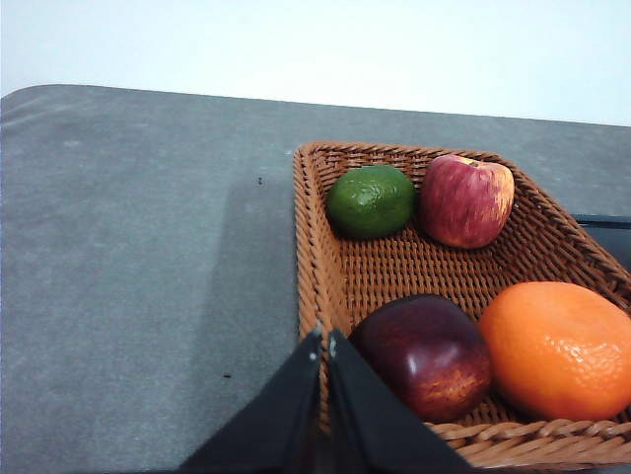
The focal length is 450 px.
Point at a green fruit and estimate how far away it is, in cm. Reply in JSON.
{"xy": [371, 201], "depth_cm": 33.5}
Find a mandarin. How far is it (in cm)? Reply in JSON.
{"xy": [556, 351], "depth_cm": 20.6}
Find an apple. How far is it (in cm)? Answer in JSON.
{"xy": [466, 199], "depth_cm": 33.2}
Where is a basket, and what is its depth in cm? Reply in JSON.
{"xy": [414, 268], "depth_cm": 34.3}
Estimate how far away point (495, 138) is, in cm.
65.7
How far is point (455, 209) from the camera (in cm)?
33.6
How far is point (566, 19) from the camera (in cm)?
66.9
